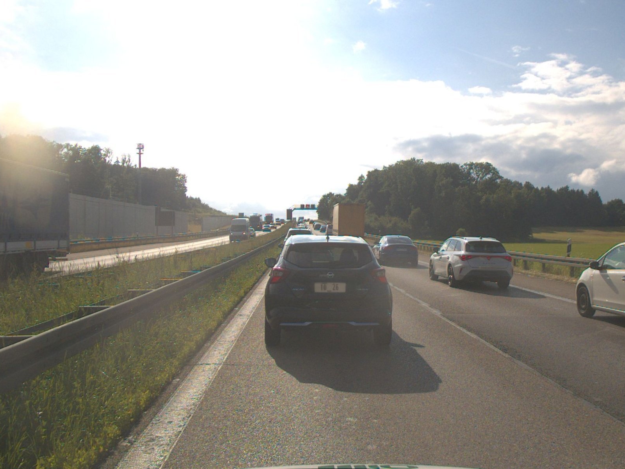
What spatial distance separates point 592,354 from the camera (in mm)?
8115

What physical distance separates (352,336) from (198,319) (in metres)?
2.27

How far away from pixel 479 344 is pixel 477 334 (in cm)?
101

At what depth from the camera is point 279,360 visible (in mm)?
7641

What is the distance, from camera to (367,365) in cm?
744

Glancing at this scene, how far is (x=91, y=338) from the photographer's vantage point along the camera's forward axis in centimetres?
592

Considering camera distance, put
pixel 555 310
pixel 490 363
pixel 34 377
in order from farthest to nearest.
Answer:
pixel 555 310, pixel 490 363, pixel 34 377

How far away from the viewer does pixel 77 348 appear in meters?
5.45

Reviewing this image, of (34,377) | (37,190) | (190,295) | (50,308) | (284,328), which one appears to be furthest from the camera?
(37,190)

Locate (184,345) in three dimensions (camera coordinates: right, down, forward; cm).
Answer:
(-163, 135, 815)

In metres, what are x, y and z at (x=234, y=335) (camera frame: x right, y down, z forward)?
(-1.14, 1.42, 9.35)

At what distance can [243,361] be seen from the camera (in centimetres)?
761

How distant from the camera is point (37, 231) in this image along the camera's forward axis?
2460 centimetres

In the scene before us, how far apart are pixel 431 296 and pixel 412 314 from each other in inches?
144

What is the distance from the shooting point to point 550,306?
44.5ft

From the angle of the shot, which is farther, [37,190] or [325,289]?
[37,190]

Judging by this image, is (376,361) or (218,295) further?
(218,295)

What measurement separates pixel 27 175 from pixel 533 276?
1912 cm

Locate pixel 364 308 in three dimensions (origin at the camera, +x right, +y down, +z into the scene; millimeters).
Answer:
(674, 909, 8115)

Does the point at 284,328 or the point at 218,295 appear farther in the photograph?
the point at 218,295

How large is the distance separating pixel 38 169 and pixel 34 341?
21.9 metres

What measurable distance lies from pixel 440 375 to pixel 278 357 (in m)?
2.02

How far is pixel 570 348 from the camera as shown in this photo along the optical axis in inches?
331
